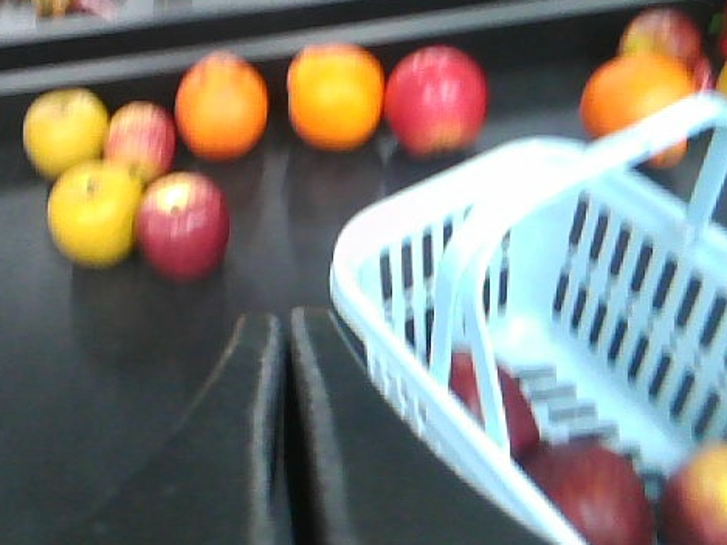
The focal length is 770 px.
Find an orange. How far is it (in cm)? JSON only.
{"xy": [334, 79], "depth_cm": 71.1}
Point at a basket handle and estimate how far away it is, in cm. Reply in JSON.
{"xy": [464, 265], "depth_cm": 31.7}
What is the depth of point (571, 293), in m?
0.52
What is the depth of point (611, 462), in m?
0.41
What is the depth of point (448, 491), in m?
0.07
